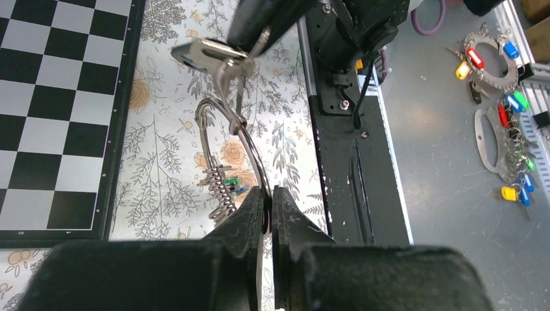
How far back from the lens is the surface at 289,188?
0.360 metres
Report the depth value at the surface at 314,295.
0.031 metres
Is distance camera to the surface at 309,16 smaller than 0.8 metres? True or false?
true
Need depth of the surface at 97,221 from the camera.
0.266 metres
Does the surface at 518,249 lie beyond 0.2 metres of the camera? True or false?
true
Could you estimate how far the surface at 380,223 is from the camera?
0.384 metres
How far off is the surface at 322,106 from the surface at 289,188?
0.131 metres
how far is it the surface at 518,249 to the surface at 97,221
0.611 metres
